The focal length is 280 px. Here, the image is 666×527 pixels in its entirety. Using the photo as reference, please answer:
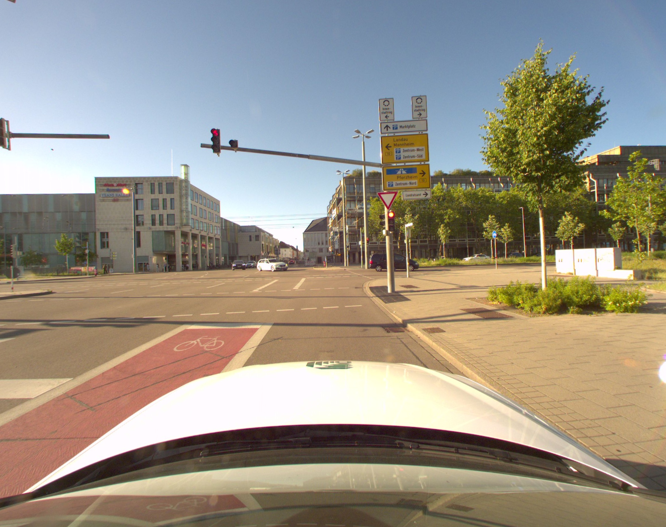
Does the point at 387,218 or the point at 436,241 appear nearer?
the point at 387,218

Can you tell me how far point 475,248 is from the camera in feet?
231

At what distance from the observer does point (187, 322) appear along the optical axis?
6677 millimetres

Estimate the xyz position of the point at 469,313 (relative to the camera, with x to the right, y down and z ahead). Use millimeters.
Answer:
(3257, 1171, 6760)

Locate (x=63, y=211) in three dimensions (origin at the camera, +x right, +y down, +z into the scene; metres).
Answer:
(-58.50, -11.07, 57.90)

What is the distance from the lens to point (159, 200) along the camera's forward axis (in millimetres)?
59926

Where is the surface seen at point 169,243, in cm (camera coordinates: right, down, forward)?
(-3769, -449, 6238)

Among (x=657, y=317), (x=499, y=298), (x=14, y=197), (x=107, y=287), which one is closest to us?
(x=657, y=317)

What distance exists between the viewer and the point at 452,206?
197ft

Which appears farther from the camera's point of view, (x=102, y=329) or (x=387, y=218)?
(x=387, y=218)

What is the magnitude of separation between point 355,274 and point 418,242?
49.3 metres

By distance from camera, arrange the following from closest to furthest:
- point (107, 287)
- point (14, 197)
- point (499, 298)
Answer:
point (499, 298)
point (107, 287)
point (14, 197)

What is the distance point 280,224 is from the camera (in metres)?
33.6

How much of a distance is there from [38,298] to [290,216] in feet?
81.0

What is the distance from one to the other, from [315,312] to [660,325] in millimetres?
6756

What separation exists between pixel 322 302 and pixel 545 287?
246 inches

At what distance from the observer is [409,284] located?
1412 centimetres

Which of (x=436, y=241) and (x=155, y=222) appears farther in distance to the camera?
(x=436, y=241)

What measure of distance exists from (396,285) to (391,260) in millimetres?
11892

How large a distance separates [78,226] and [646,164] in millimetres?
85311

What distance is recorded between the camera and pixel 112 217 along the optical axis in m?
58.9

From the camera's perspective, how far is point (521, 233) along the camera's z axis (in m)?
60.9

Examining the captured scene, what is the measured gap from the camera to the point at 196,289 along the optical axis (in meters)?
14.4
